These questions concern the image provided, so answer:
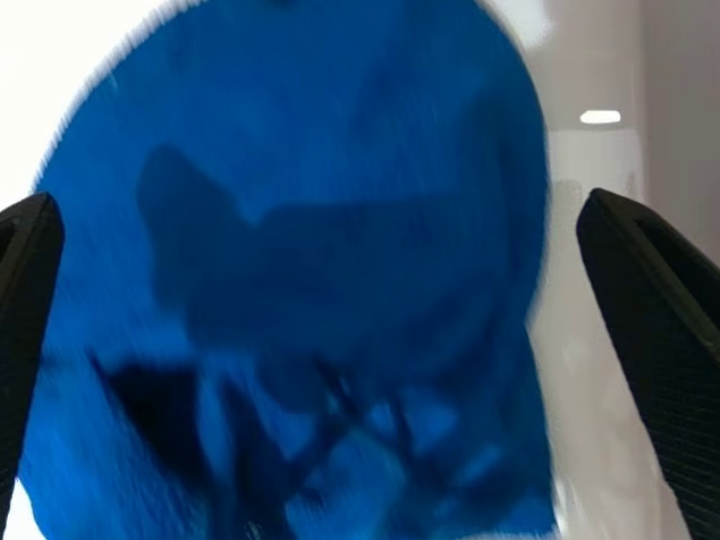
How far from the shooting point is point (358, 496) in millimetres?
179

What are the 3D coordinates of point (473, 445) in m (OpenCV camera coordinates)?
(0.027, 0.043, 0.185)

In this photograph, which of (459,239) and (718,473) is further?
(459,239)

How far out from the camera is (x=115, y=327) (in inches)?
6.54

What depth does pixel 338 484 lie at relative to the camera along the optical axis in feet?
0.589

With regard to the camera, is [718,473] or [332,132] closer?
[718,473]

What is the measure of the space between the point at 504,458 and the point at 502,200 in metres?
0.064

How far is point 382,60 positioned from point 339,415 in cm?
8.4

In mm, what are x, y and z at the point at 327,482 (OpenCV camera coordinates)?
(-9, 52, 180)

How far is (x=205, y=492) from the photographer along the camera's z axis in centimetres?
16.8

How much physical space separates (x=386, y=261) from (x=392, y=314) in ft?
0.042

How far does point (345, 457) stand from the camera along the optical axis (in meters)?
0.180

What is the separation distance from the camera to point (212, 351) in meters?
0.167

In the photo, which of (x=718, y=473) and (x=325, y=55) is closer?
(x=718, y=473)

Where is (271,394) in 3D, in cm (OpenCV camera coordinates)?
(-2.1, 2.9, 17.3)

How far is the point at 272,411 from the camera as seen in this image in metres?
0.174

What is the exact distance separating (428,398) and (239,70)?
0.295 ft

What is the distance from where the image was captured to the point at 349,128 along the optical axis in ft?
0.538

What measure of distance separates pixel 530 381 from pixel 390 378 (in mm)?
37

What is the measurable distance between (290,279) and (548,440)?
0.268 ft

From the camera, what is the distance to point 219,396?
0.556 ft
